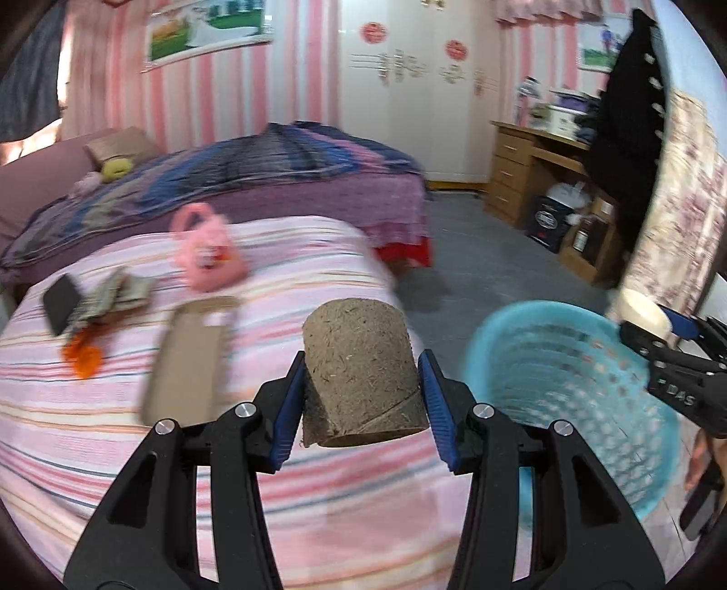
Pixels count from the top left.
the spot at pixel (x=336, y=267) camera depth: 0.32m
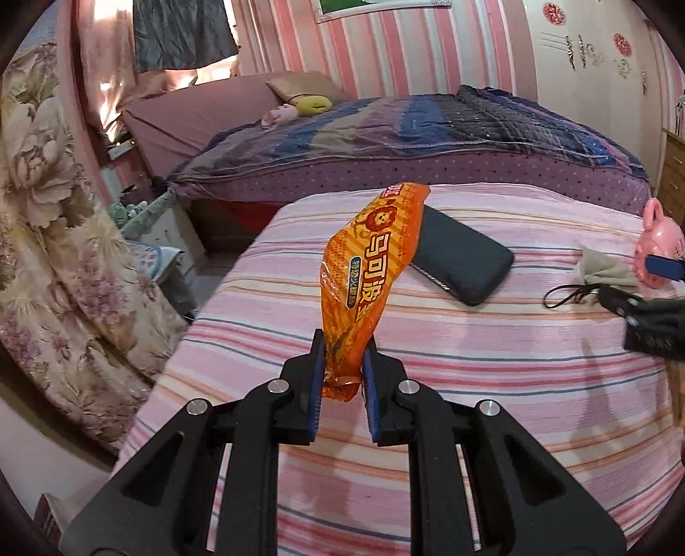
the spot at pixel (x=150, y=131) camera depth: 1.00m
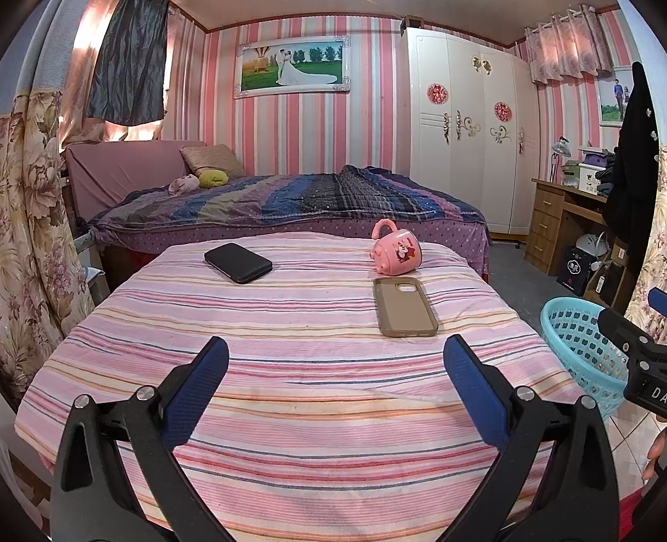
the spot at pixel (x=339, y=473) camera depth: 0.15m
